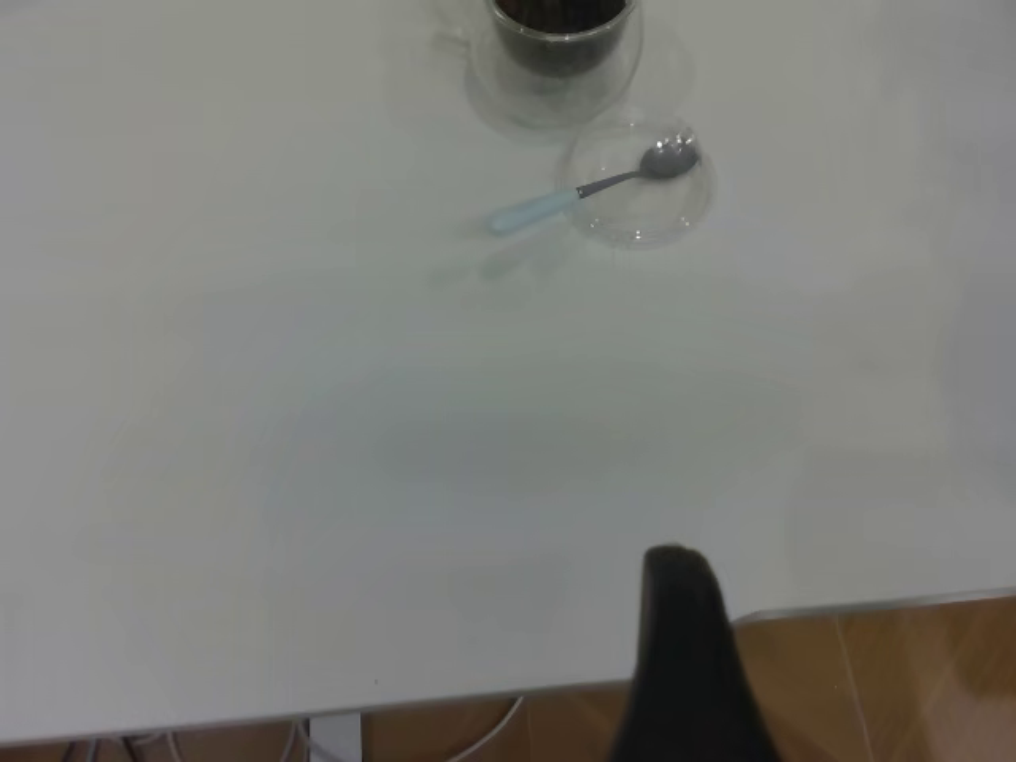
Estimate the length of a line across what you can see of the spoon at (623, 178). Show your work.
Physical size ≈ 13.0 cm
Endpoints: (497, 234), (696, 146)
Apparent size = √((696 - 497)² + (234 - 146)²) = 218 px
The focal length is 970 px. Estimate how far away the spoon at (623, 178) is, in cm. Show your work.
Depth = focal length · physical size / apparent size = 970 · 13.0 / 218 = 57.8 cm
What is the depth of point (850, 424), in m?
0.503
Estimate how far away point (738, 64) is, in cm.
60.4
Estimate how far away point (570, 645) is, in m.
0.456
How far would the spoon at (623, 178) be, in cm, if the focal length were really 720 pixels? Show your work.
Depth = focal length · physical size / apparent size = 720 · 13.0 / 218 = 42.9 cm
